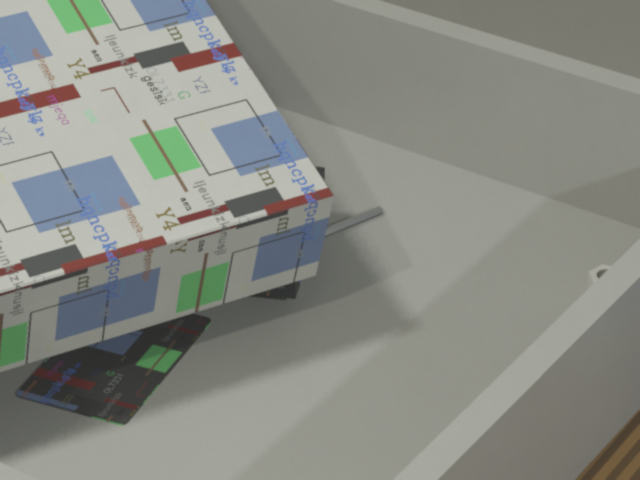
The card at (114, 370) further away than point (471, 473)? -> Yep
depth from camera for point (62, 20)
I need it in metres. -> Its depth is about 1.01 m.
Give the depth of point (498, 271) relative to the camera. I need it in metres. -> Approximately 1.06 m.
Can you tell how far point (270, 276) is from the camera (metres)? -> Around 0.99 m.
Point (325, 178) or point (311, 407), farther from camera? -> Point (325, 178) is the more distant one.
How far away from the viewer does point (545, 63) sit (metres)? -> Around 1.08 m.
